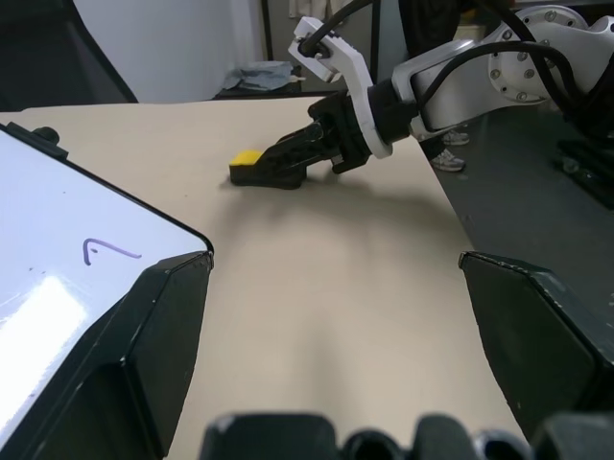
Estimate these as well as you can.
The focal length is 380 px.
Which sits closer to the camera, the spot at pixel (402, 213) or the spot at pixel (526, 76), in this frame? Reply in plain English.

Comparing the spot at pixel (402, 213) with the spot at pixel (526, 76), the nearer to the camera is the spot at pixel (526, 76).

How far does the eraser seen at (251, 166) lie from the point of view of this shot? Reply in plain English.

The camera's distance to the eraser seen at (251, 166) comes out to 348 mm.

What's the depth of the spot at pixel (417, 217) in this frame? Reply in plain English.

The range from the camera to the spot at pixel (417, 217) is 307 mm.

Pick the farther one: the spot at pixel (364, 418) or the spot at pixel (346, 240). Reply in plain English.

Between the spot at pixel (346, 240) and the spot at pixel (364, 418), the one that lies farther from the camera is the spot at pixel (346, 240).

Which one's nearer, the spot at pixel (309, 142) or the spot at pixel (579, 34)? Reply in plain English.

In the depth comparison of the spot at pixel (309, 142) and the spot at pixel (579, 34), the closer one is the spot at pixel (579, 34).

